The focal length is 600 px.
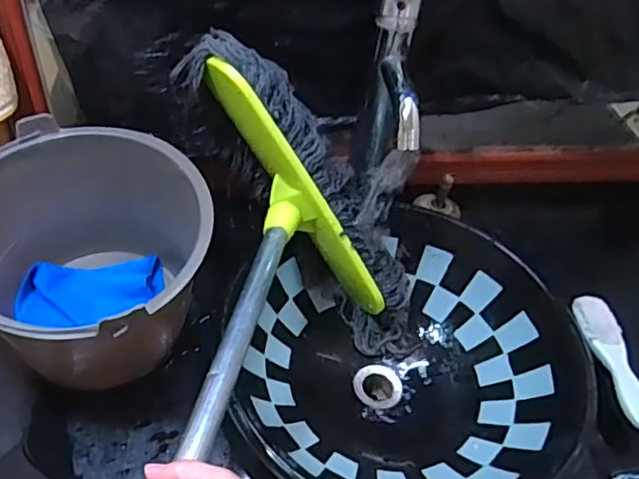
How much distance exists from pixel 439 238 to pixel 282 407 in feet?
1.002

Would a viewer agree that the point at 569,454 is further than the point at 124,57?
No

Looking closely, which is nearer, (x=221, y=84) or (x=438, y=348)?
(x=221, y=84)

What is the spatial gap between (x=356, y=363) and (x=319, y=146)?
0.298m

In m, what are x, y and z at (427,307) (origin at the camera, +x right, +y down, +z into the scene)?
(0.139, 0.090, 0.822)

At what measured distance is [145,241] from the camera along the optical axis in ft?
2.435

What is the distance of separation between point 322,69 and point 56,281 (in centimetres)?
42.5

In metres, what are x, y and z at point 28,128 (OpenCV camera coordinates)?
(-0.329, -0.126, 0.644)

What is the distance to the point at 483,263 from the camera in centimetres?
80.3

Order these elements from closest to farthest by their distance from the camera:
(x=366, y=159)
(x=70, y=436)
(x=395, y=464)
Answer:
(x=70, y=436)
(x=395, y=464)
(x=366, y=159)

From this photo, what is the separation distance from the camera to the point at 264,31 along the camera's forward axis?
703 mm

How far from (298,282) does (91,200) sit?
28.4 centimetres

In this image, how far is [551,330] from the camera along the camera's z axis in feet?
2.402

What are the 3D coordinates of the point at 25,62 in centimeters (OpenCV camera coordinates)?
(-35.3, -21.4, 68.5)

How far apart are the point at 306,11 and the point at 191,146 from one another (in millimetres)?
212

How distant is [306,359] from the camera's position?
0.758 m

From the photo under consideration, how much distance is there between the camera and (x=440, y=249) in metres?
0.819

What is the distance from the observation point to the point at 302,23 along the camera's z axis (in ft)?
2.313

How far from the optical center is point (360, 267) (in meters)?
0.712

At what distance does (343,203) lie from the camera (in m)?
0.686

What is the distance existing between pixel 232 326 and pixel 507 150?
0.547 meters

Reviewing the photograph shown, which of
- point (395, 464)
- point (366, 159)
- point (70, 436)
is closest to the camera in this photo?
point (70, 436)

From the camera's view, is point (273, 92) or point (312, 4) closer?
point (273, 92)
